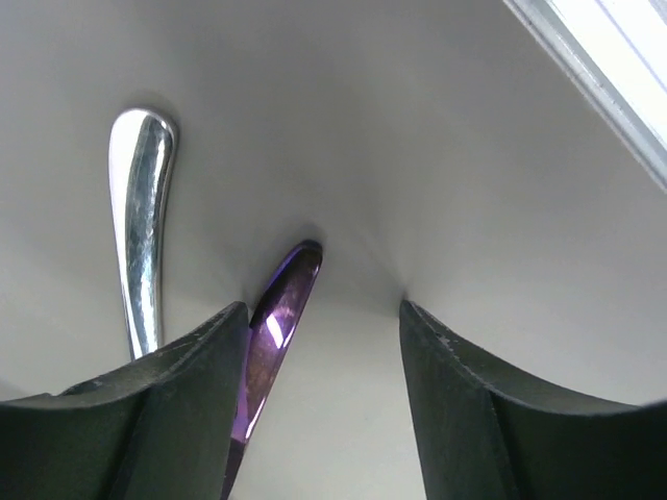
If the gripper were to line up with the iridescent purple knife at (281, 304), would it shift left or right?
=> left
